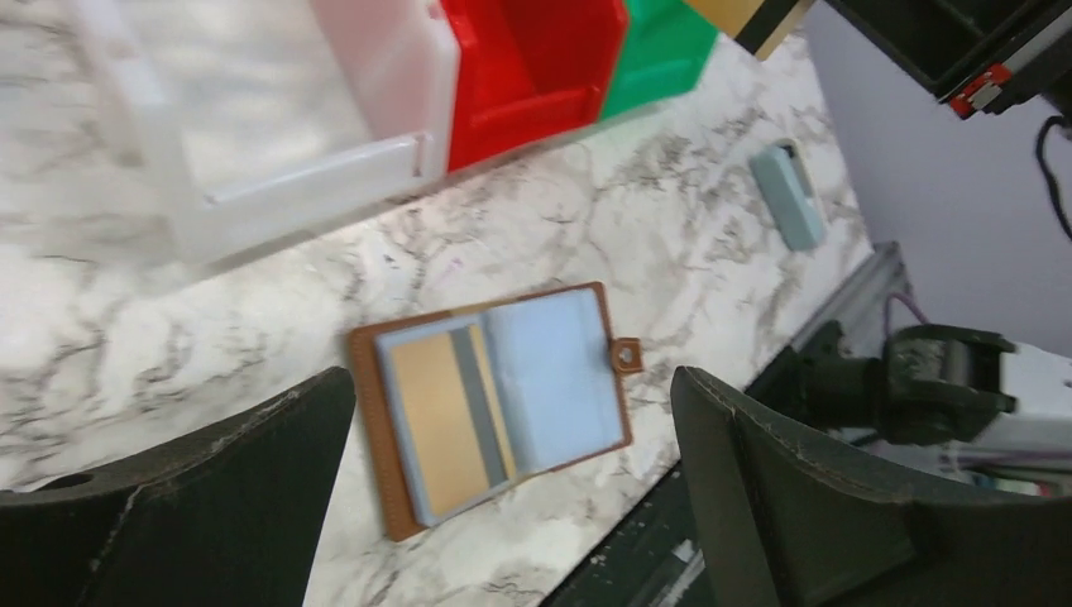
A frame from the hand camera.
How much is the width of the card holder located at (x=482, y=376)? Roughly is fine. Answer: 10 cm
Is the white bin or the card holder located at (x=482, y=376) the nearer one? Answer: the white bin
